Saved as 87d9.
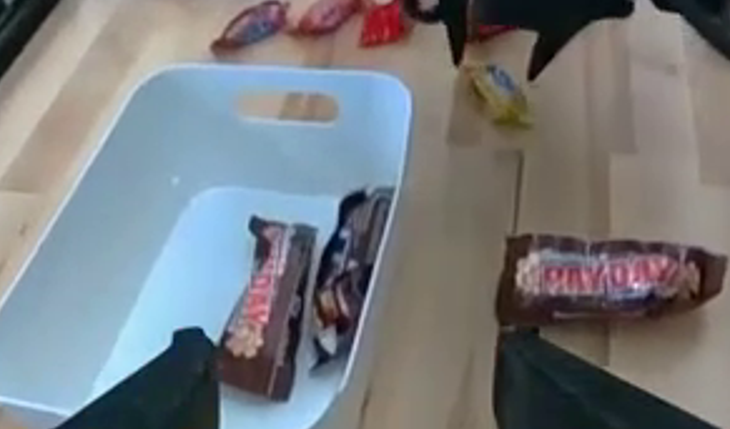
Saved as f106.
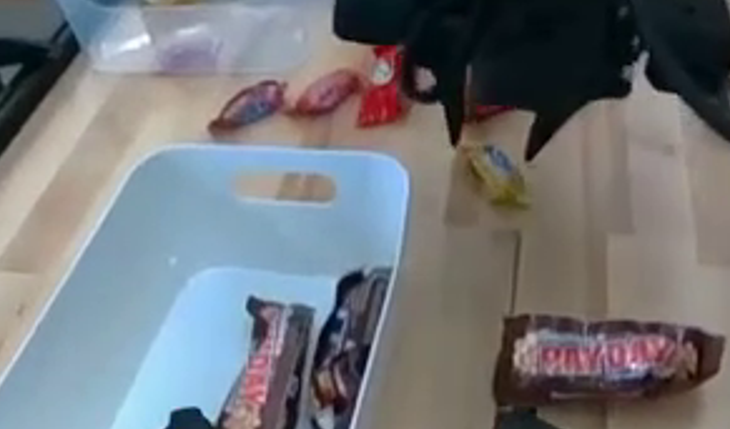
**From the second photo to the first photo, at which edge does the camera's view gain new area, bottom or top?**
bottom

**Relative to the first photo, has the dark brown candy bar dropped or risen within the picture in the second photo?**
dropped

